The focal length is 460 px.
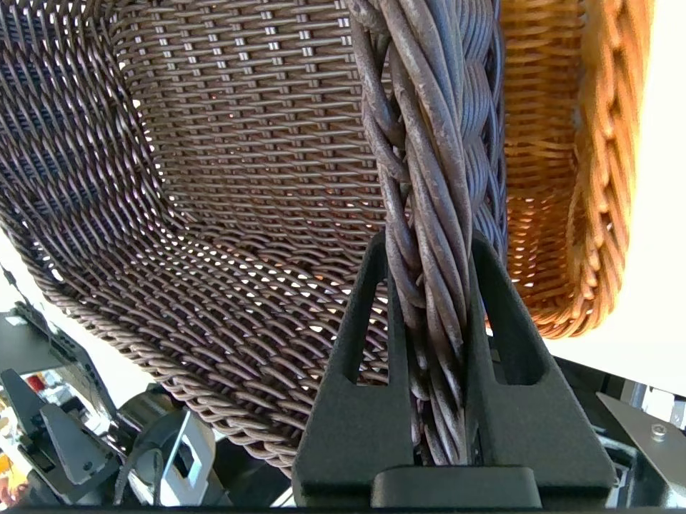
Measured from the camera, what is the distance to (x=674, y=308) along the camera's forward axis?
0.842 ft

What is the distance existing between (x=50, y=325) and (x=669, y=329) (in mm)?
1315

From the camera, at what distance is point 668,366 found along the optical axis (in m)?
0.273

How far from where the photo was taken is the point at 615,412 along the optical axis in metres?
0.320

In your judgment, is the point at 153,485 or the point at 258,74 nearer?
the point at 258,74

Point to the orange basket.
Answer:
(564,179)

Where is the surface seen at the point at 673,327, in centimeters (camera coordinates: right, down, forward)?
(20.0, 4.3, 26.2)

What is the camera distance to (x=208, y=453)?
1.744 feet

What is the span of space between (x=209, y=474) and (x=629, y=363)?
46.4cm

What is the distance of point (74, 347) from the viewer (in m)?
1.142

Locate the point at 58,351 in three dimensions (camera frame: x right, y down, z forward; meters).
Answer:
(-0.701, 0.234, 1.195)

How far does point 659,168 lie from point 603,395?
189 mm

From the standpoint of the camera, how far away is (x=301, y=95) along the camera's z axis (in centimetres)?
27.7

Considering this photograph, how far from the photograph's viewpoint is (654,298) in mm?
262

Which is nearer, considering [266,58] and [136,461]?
[266,58]

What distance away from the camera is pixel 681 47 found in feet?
0.676

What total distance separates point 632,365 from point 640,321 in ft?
0.115

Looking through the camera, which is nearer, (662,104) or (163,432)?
(662,104)
